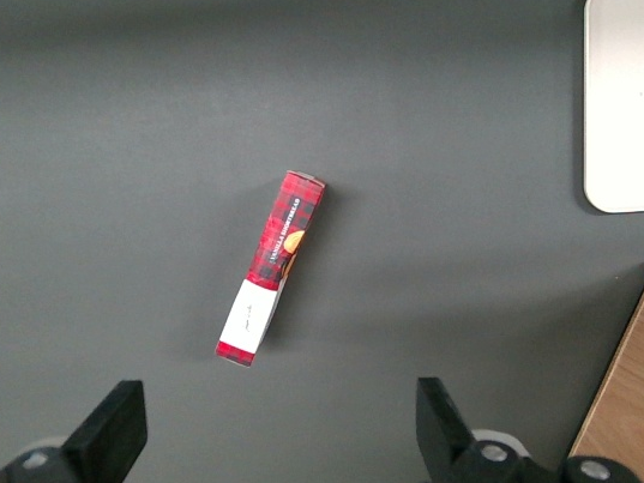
Operator: distance camera the spot at [82, 295]
Robot: ~568 mm
Operator: Given the spot at [281, 271] and the spot at [60, 471], return the one closer to the camera.
Robot: the spot at [60, 471]
Operator: Not the pixel distance, the real one: how far is the spot at [281, 271] from the spot at [82, 295]?
Robot: ~270 mm
Operator: Give me the range from the camera to the spot at [417, 195].
Robot: ~547 mm
Operator: From where this photo was taken, how far away is the spot at [354, 112]?
Robot: ~533 mm
Operator: Tell me the distance from the viewpoint to the spot at [483, 203].
Robot: ~547 mm
Operator: What's the camera's distance to the spot at [299, 355]?
Robot: ~578 mm
